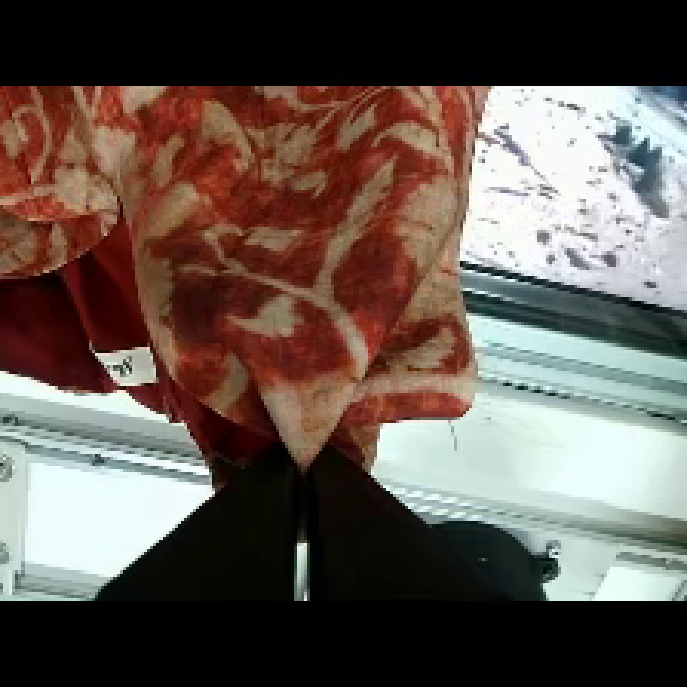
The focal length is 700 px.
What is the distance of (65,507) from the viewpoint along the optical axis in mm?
465

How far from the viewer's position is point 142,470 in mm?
450

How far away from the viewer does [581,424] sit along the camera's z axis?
0.437 meters

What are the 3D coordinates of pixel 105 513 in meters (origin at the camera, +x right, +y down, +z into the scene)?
(-0.128, 0.089, 0.468)

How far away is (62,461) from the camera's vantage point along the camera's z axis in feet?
1.465

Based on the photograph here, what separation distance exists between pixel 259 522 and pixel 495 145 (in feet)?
0.987

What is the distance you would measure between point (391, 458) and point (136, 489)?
6.52 inches

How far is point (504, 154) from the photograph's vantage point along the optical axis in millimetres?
361

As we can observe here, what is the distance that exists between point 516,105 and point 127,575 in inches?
12.77

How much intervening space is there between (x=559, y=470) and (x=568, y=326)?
100 mm

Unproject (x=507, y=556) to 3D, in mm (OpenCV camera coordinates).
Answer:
(139, 117, 468)

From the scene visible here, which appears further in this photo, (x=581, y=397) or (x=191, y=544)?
(x=581, y=397)

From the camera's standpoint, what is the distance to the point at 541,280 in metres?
0.394

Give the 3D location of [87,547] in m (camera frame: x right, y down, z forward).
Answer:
(-0.144, 0.115, 0.483)

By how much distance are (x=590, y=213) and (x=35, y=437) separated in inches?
13.62

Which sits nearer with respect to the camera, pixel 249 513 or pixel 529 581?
pixel 249 513

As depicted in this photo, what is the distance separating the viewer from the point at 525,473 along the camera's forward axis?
453 mm

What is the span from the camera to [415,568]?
0.102 m

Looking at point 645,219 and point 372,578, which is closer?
point 372,578

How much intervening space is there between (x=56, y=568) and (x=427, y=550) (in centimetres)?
44.3

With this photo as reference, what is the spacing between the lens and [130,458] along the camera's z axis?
445mm
